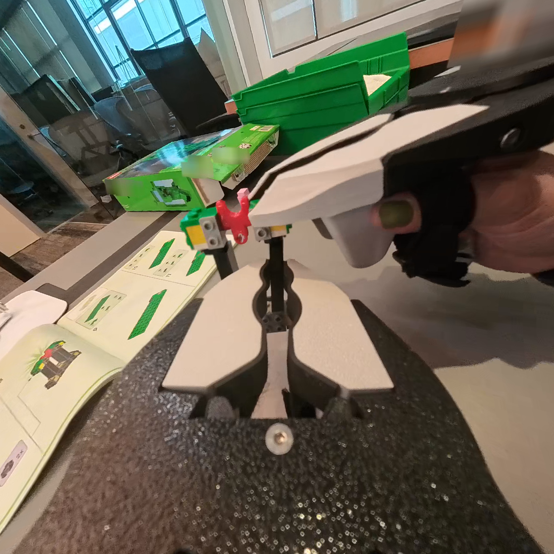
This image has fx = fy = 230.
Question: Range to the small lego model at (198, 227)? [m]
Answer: 0.113 m

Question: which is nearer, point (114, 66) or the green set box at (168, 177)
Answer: the green set box at (168, 177)

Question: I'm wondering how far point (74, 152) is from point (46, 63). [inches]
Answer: 117.4 in

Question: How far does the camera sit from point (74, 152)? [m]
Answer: 2.526 m

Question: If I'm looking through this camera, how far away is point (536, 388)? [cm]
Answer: 13.3 cm

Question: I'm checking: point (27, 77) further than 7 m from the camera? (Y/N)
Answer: N

